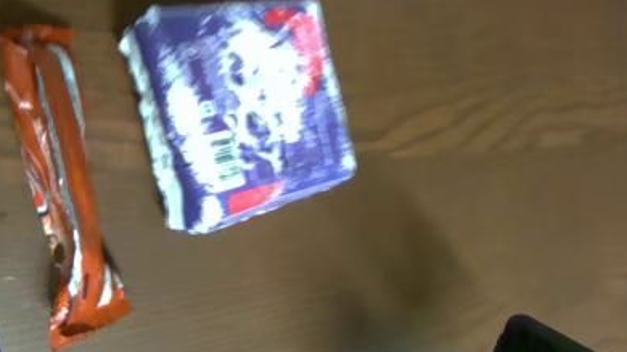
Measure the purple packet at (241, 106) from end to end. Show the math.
True size ≈ 12.4 cm
Edge pixels: (214, 5), (270, 209)
Size in the image = √((270 - 214)² + (209 - 5)²) = 212 px
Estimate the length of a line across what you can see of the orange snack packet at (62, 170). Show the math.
True size ≈ 16.6 cm
Edge pixels: (36, 24), (91, 332)
Size in the image = √((91 - 36)² + (332 - 24)²) = 313 px
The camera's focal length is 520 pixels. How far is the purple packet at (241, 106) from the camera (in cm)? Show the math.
Distance from the camera = focal length × true size / size in the image = 520 × 12.4 / 212 = 30.4 cm
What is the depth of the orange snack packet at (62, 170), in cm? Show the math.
Distance from the camera = focal length × true size / size in the image = 520 × 16.6 / 313 = 27.6 cm
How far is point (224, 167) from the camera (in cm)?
29.4
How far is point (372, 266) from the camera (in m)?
0.421
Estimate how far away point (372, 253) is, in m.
0.422
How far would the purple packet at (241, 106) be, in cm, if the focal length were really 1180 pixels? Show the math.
Distance from the camera = focal length × true size / size in the image = 1180 × 12.4 / 212 = 69.0 cm
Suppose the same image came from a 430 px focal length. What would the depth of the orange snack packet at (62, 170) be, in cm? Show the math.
Distance from the camera = focal length × true size / size in the image = 430 × 16.6 / 313 = 22.8 cm
